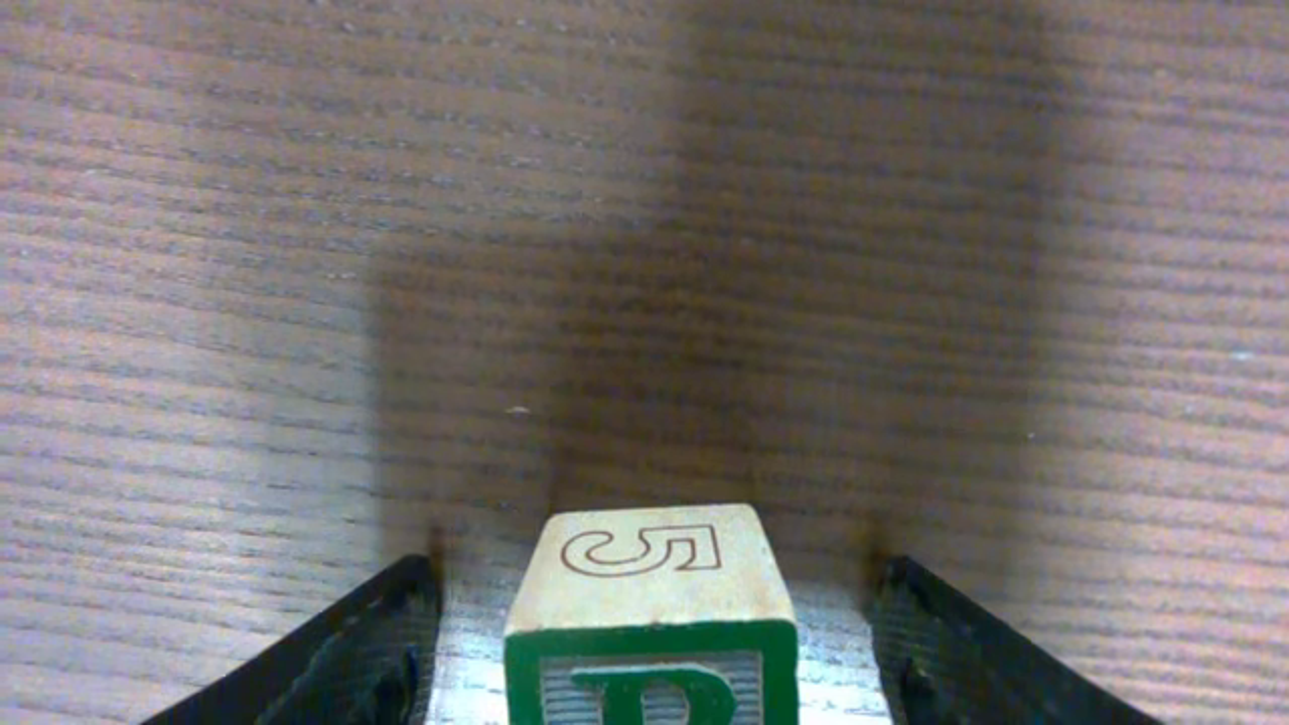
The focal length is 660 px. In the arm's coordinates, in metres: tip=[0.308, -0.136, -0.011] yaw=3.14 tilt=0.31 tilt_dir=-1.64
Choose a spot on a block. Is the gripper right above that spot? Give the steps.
Block: pixel (651, 625)
Spot straight below the gripper: (642, 594)
Offset right in the picture ≈ 0.000 m
Offset up in the picture ≈ 0.012 m (as if seen from straight overhead; perspective puts the point's pixel below the landing spot)
Picture right, in the arm's axes = (cos(yaw), sin(yaw)) = (cos(3.14), sin(3.14)) = (-1.000, 0.002)
Picture up, in the arm's axes = (-sin(yaw), cos(yaw)) = (-0.002, -1.000)
Move = offset right · picture right + offset up · picture up = 0.000 · (-1.000, 0.002) + 0.012 · (-0.002, -1.000) = (0.000, -0.012) m
Target = tip + move = (0.308, -0.136) + (0.000, -0.012) = (0.308, -0.148) m
Distance to move = √(0.000² + (-0.012)²) = 0.012 m
Lined up (within 0.02 m)? 0.012 < 0.02, so yes
